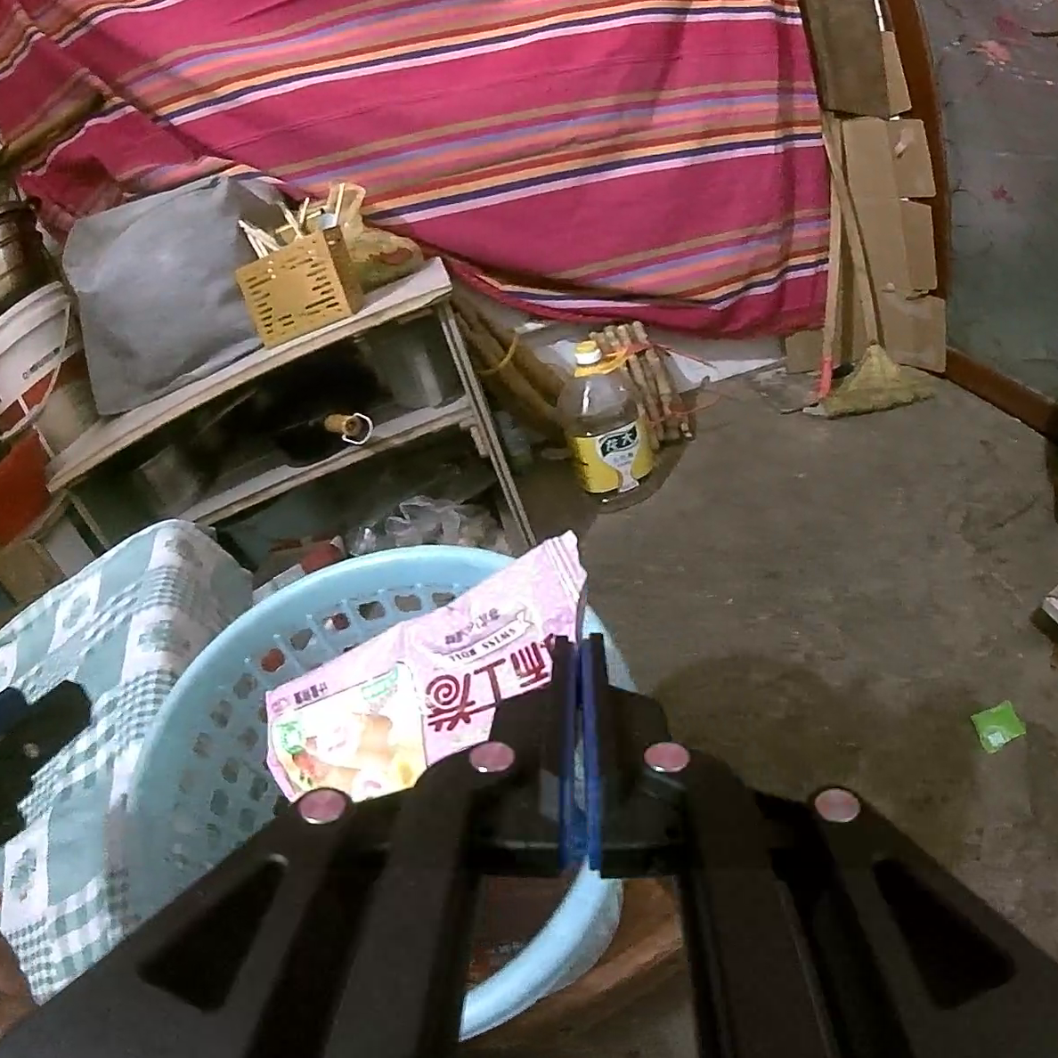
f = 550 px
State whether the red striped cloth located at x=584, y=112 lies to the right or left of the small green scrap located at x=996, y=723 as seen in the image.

left

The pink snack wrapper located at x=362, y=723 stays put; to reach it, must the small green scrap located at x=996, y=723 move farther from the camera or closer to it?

closer

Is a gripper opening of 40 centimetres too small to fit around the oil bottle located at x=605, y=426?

No

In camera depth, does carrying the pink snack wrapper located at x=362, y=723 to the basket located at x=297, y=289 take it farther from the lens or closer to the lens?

farther

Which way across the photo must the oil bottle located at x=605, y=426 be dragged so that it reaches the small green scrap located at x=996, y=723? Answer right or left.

right

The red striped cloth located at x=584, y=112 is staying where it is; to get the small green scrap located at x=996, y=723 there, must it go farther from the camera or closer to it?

farther

